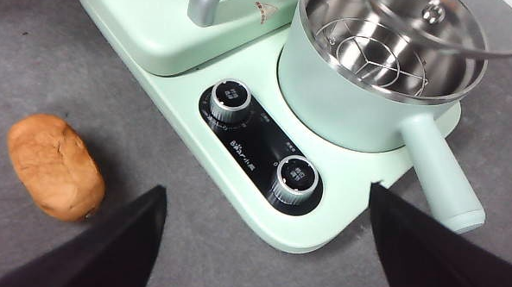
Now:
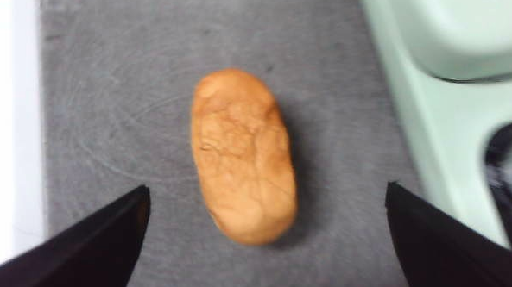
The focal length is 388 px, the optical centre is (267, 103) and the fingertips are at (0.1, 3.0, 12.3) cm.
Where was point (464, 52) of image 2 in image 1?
[167, 56]
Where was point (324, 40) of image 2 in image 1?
[101, 84]
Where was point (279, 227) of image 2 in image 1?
[93, 193]
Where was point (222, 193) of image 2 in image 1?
[46, 188]
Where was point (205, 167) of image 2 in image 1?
[28, 179]
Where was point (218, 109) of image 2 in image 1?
[27, 141]
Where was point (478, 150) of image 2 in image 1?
[197, 106]
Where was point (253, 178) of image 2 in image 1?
[65, 171]
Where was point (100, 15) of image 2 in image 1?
out of view
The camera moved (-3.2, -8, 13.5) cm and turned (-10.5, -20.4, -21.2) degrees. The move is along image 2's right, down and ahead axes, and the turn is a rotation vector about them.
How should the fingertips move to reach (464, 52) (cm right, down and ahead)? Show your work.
Same point in image 1: (167, 56)
Lens distortion: small
Without the rotation = (167, 56) rotated by (10.5, 20.4, 21.2) degrees = (341, -25)
Parallax in x = 341 - 464 = -123 px
Pixels from centre = 341 - 267 = 74 px
Depth = (focal length * move right - pixels from centre * move ahead) / parallax = (388 * (-3.2) - 74 * 13.5) / (-123) = (-1241.6 - 999) / (-123) = -2240.6 / (-123) = 18.2 cm
Right of the camera = (x - centre x) * depth / focal length = (464 - 267) * 18.2 / 388 = 9.2 cm
Down from the camera = (y - centre y) * depth / focal length = (52 - 103) * 18.2 / 388 = -2.4 cm
From the fingertips = (right, down, depth) - fingertips = (9.2, -2.4, 18.2) - (0.1, 3.0, 12.3) = (9.1, -5.4, 5.9) cm
Between the fingers? no
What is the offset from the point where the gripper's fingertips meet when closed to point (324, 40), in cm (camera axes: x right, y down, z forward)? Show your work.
Same point in image 1: (101, 84)
Lens distortion: small
Without the rotation = (101, 84) rotated by (10.5, 20.4, 21.2) degrees = (272, -16)
Parallax in y = -16 - 40 = -56 px
Pixels from centre = -16 - 103 = -119 px
Depth = (focal length * move down - pixels from centre * move ahead) / parallax = (388 * (-8) - (-119) * 13.5) / (-56) = (-3104 - (-1606.5)) / (-56) = -1497.5 / (-56) = 26.7 cm
Right of the camera = (x - centre x) * depth / focal length = (324 - 267) * 26.7 / 388 = 3.9 cm
Down from the camera = (y - centre y) * depth / focal length = (40 - 103) * 26.7 / 388 = -4.3 cm
From the fingertips = (right, down, depth) - fingertips = (3.9, -4.3, 26.7) - (0.1, 3.0, 12.3) = (3.8, -7.3, 14.4) cm
Between the fingers? no
